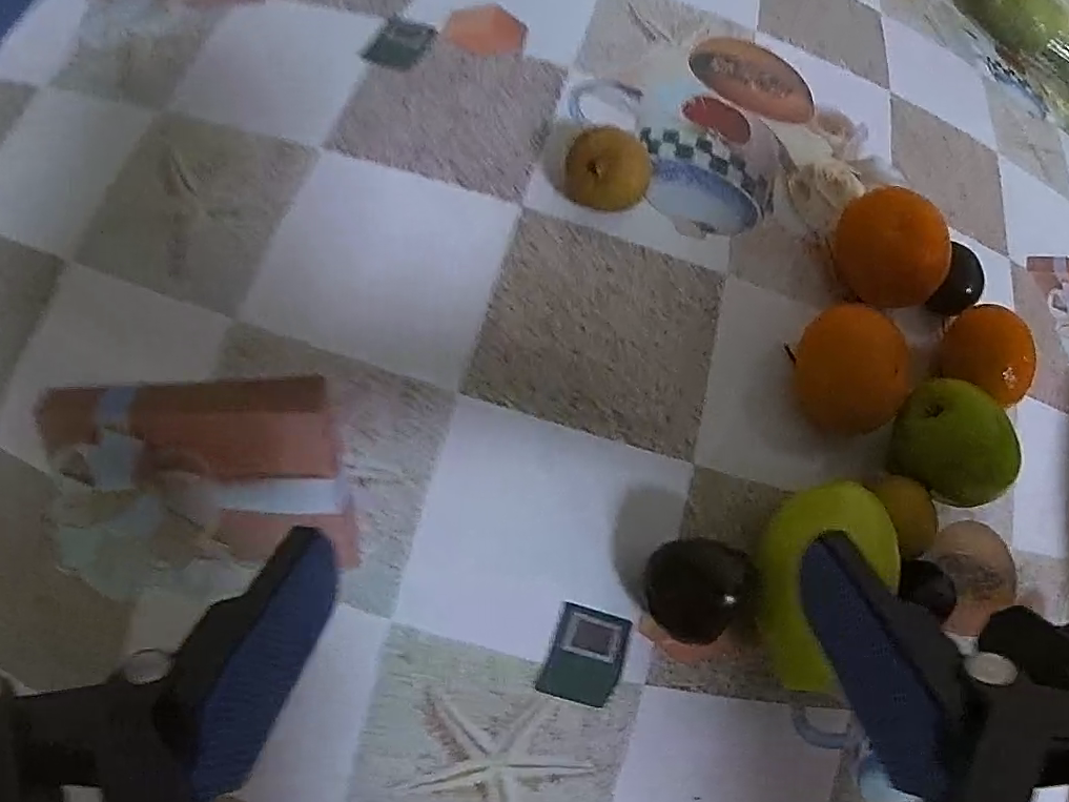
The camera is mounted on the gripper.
* **the small dark round fruit at (964, 284) → the brown fruit at (608, 165) length (centimetres):** 13
